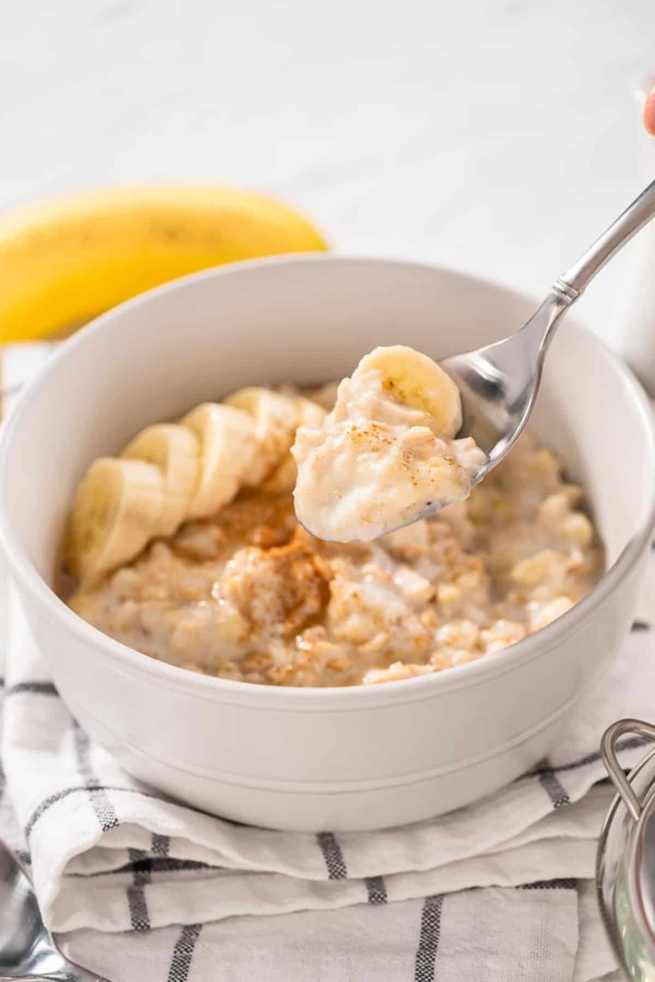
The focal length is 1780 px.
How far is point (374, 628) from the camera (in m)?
0.386
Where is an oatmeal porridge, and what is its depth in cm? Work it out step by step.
Location: (311, 580)
Edge pixels: (68, 557), (598, 569)
Span in the image = sqrt((598 - 68)^2 + (569 - 557)^2) = 530 px
Real span: about 12.0 cm
Depth = focal length * real span / span in the image = 1780 * 12.0 / 530 = 40.3 cm
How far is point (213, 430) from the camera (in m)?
0.424
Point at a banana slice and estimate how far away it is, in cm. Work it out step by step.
Location: (113, 515)
Edge pixels: (81, 579), (141, 461)
Span in the image = sqrt((141 - 81)^2 + (579 - 461)^2) = 132 px
Real span: about 3.1 cm
Depth = focal length * real span / span in the image = 1780 * 3.1 / 132 = 41.8 cm
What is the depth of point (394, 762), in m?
0.353
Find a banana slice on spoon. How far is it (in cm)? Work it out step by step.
Location: (416, 384)
Edge pixels: (372, 351), (460, 418)
Span in the image = sqrt((460 - 372)^2 + (418 - 351)^2) = 111 px
Real span: about 2.4 cm
Depth = focal length * real span / span in the image = 1780 * 2.4 / 111 = 38.5 cm
